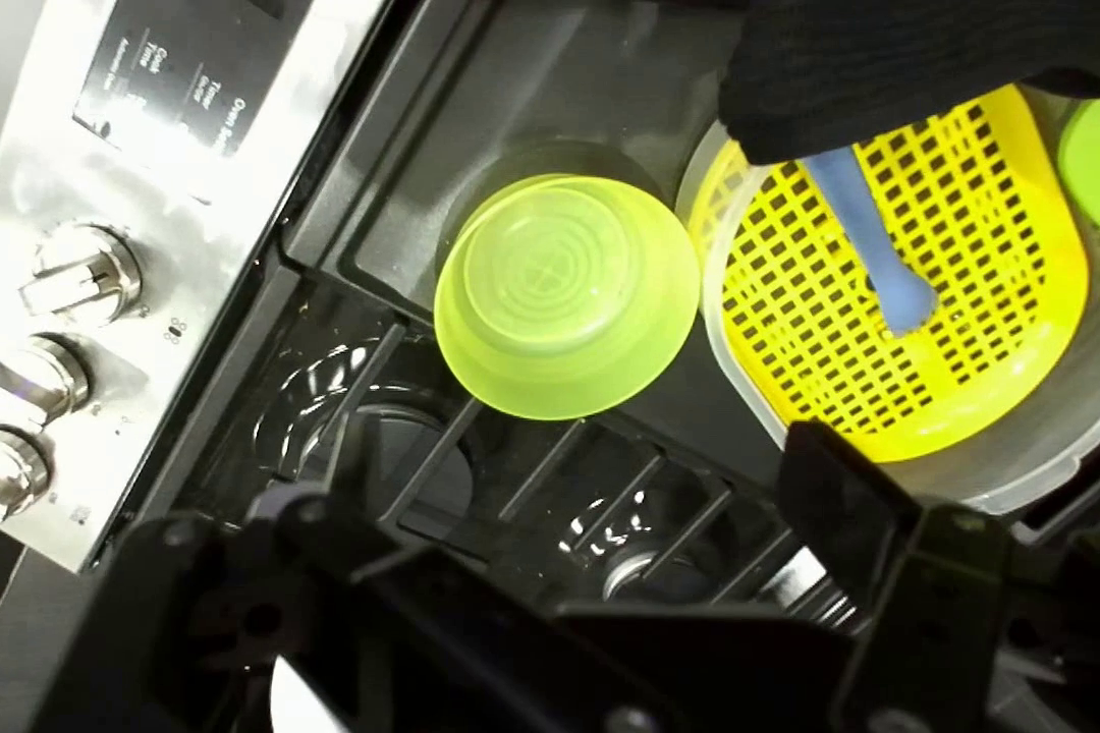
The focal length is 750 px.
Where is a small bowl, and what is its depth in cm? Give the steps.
Location: (564, 296)
Opposite edges: (435, 287), (697, 309)
Apparent span = sqrt((697 - 435)^2 + (309 - 287)^2) = 263 px
Physical span ≈ 11.8 cm
Depth = focal length * physical span / apparent span = 750 * 11.8 / 263 = 33.7 cm
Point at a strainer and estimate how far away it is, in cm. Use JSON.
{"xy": [967, 275], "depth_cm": 36.6}
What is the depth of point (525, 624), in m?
0.084
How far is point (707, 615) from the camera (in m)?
0.097
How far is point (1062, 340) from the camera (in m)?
0.372
